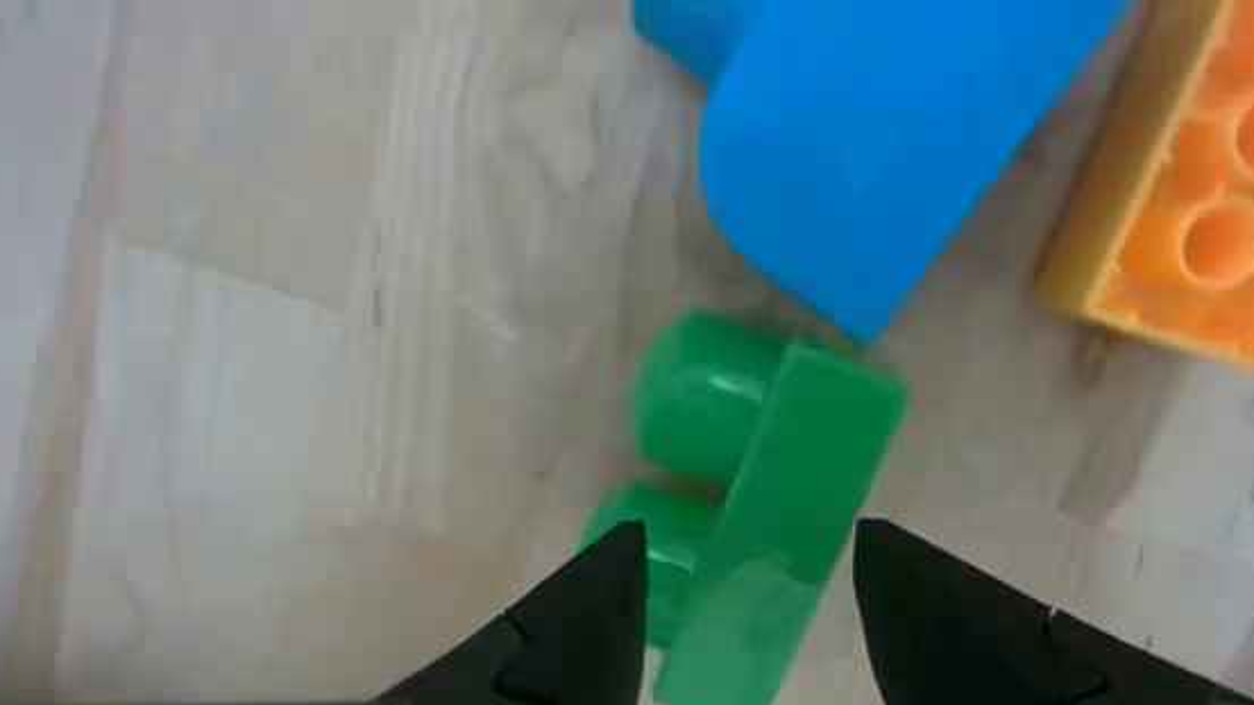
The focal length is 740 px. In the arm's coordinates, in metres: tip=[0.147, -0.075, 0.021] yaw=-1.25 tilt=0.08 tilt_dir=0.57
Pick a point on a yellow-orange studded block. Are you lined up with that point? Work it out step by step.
Yellow-orange studded block: pixel (1227, 193)
Spot straight below the gripper: (743, 530)
Gap right in the image ≈ 0.069 m
Gap up in the image ≈ 0.050 m
Image right, in the arm's axes = (cos(yaw), sin(yaw)) = (cos(-1.25), sin(-1.25)) = (0.315, -0.949)
Image up, in the arm's axes = (-sin(yaw), cos(yaw)) = (0.949, 0.315)
Move = gap right × image right + gap up × image up = 0.069 × (0.315, -0.949) + 0.050 × (0.949, 0.315) = (0.069, -0.050) m
New position = tip + move = (0.147, -0.075) + (0.069, -0.050) = (0.216, -0.125) m
Length of the move = √(0.069² + (-0.050)²) = 0.085 m
Lined up (within 0.02 m)? 0.085 ≥ 0.02, so no
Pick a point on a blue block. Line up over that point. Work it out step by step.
Blue block: pixel (899, 125)
Spot straight below the gripper: (743, 530)
Gap right in the image ≈ 0.019 m
Gap up in the image ≈ 0.058 m
Image right, in the arm's axes = (cos(yaw), sin(yaw)) = (cos(-1.25), sin(-1.25)) = (0.315, -0.949)
Image up, in the arm's axes = (-sin(yaw), cos(yaw)) = (0.949, 0.315)
Move = gap right × image right + gap up × image up = 0.019 × (0.315, -0.949) + 0.058 × (0.949, 0.315) = (0.061, 0.000) m
New position = tip + move = (0.147, -0.075) + (0.061, 0.000) = (0.208, -0.075) m
Length of the move = √(0.061² + 0.000²) = 0.061 m
Lined up already (within 0.02 m)? 0.061 ≥ 0.02, so no
